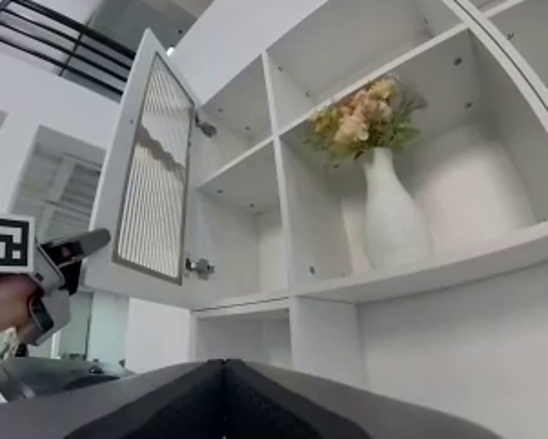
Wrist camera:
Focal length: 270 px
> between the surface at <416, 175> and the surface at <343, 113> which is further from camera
surface at <416, 175>
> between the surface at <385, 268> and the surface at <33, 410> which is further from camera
surface at <385, 268>
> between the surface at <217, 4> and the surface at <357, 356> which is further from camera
surface at <217, 4>
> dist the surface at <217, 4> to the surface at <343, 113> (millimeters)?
2168
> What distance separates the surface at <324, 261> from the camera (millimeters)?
531
